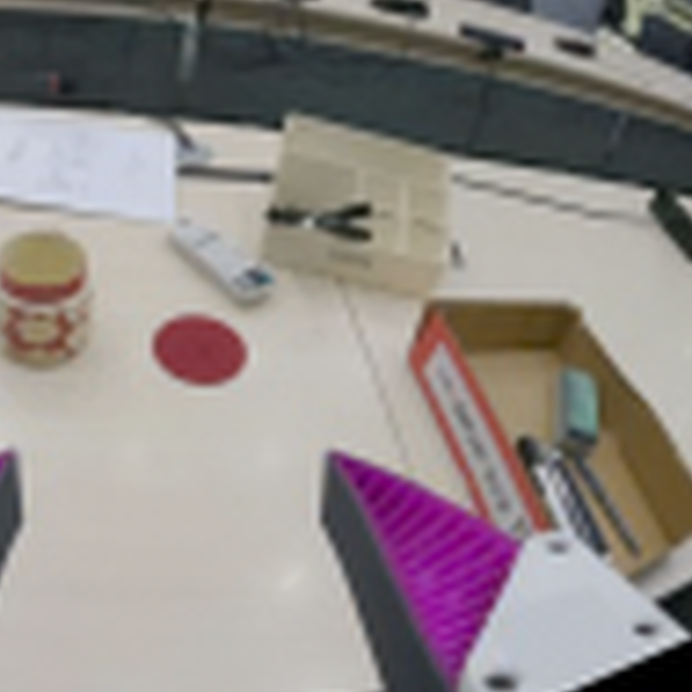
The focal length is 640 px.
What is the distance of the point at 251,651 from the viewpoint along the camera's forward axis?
405mm

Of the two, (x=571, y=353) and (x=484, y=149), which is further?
(x=484, y=149)

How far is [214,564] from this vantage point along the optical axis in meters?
0.447

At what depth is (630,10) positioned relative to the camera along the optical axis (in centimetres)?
651.8

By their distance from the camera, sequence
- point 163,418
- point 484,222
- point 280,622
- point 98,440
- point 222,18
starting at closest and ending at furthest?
point 280,622
point 98,440
point 163,418
point 484,222
point 222,18

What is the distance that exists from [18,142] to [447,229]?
1.879ft

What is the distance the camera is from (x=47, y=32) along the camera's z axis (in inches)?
68.46

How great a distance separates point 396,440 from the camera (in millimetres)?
597

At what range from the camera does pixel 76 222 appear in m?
0.677

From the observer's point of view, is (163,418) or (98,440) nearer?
(98,440)

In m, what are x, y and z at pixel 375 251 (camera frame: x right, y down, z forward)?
(0.035, -0.105, 0.720)

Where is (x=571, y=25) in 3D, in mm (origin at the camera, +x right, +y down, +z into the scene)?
(1736, -2105, 3901)

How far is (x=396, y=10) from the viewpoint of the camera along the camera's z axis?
1955 millimetres

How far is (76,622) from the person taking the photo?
0.375 metres

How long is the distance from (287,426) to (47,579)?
250mm

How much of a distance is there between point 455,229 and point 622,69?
221.0 centimetres

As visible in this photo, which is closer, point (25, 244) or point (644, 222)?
point (25, 244)

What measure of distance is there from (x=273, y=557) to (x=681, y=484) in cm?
42.6

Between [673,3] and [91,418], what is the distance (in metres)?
8.983

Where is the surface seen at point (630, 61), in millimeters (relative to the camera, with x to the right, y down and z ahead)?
(1573, -1334, 2832)

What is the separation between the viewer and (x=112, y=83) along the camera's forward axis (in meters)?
1.927

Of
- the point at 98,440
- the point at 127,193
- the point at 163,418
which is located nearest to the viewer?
the point at 98,440

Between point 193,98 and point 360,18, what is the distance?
64.9 cm
